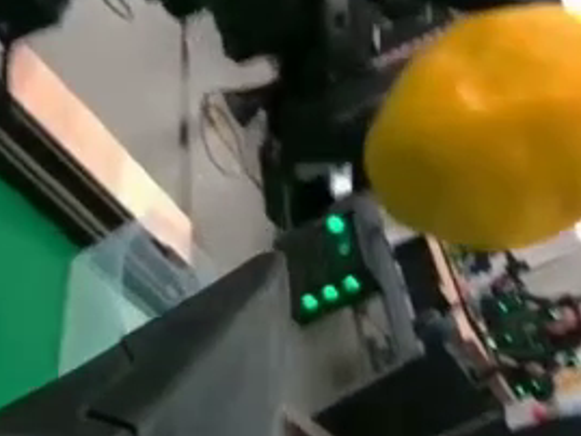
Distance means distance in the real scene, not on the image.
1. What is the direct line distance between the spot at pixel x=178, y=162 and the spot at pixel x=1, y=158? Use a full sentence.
A string stretched from the spot at pixel x=178, y=162 to the spot at pixel x=1, y=158 would measure 9.2 ft.
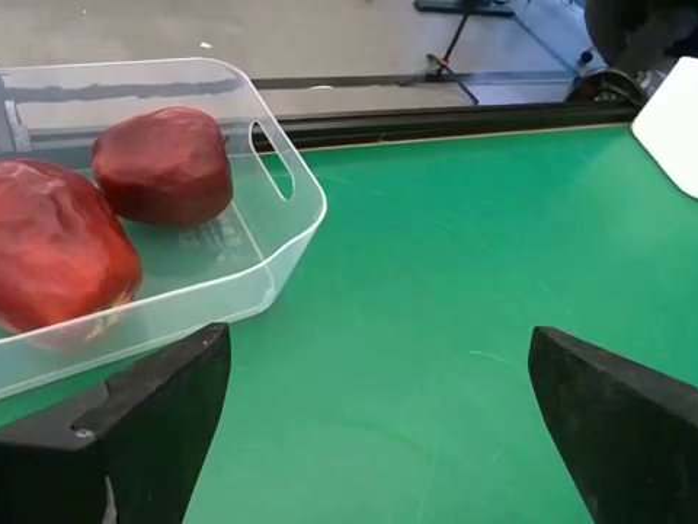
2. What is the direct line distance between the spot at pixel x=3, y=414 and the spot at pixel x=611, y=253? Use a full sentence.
A string stretched from the spot at pixel x=3, y=414 to the spot at pixel x=611, y=253 would measure 1.5 ft.
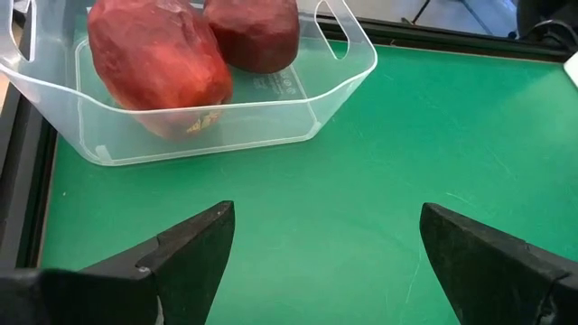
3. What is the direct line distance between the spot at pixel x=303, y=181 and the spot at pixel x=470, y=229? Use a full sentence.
A string stretched from the spot at pixel x=303, y=181 to the spot at pixel x=470, y=229 would measure 0.5 ft.
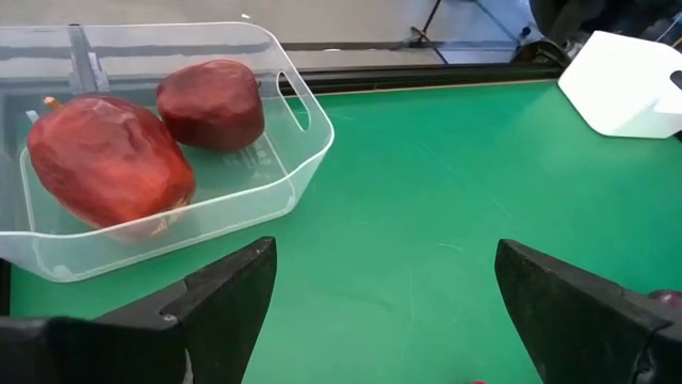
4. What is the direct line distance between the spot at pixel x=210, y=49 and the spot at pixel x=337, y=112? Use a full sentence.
A string stretched from the spot at pixel x=210, y=49 to the spot at pixel x=337, y=112 would measure 0.5 ft.
